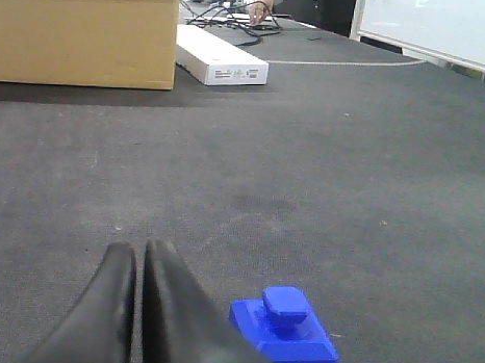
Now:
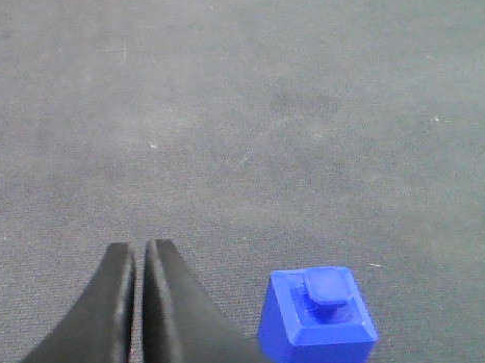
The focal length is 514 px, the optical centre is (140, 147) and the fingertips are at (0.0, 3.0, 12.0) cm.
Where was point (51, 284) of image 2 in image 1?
[1, 340]
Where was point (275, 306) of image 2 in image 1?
[237, 330]
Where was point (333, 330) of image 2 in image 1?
[294, 346]
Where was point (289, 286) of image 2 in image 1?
[250, 310]
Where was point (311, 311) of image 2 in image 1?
[272, 329]
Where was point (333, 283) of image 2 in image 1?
[291, 298]
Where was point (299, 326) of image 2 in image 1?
[260, 341]
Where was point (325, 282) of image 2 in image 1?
[283, 297]
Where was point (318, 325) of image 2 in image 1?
[280, 341]
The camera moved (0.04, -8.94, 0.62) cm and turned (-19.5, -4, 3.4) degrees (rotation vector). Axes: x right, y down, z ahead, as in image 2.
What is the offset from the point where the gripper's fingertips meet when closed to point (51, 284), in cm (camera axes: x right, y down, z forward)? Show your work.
Match in image 1: (1, 340)
Lens distortion: small
Without the rotation = (1, 340) rotated by (19.5, 4, -3.4) degrees = (53, 161)
Parallax in y = 161 - 284 = -123 px
Pixels from centre = 161 - 147 = 14 px
Depth = (focal length * move down - pixels from centre * move ahead) / parallax = (514 * (-8.94) - 14 * 0.62) / (-123) = (-4595.16 - 8.68) / (-123) = -4603.84 / (-123) = 37.4 cm
Right of the camera = (x - centre x) * depth / focal length = (51 - 140) * 37.4 / 514 = -6.5 cm
Down from the camera = (y - centre y) * depth / focal length = (284 - 147) * 37.4 / 514 = 10.0 cm
From the fingertips = (right, down, depth) - fingertips = (-6.5, 10.0, 37.4) - (0.0, 3.0, 12.0) = (-6.5, 7.0, 25.4) cm
Would the fingertips close on that exact spot? no
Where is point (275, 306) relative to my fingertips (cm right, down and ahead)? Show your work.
Match in image 1: (237, 330)
Lens distortion: small
Without the rotation = (237, 330) rotated by (19.5, 4, -3.4) degrees = (274, 143)
Parallax in y = 143 - 306 = -163 px
Pixels from centre = 143 - 147 = -4 px
Depth = (focal length * move down - pixels from centre * move ahead) / parallax = (514 * (-8.94) - (-4) * 0.62) / (-163) = (-4595.16 - (-2.48)) / (-163) = -4592.68 / (-163) = 28.2 cm
Right of the camera ≈ 7.3 cm
Down from the camera ≈ 8.6 cm
From the fingertips = (right, down, depth) - fingertips = (7.3, 8.6, 28.2) - (0.0, 3.0, 12.0) = (7.3, 5.6, 16.2) cm
Would the fingertips close on that exact spot? no
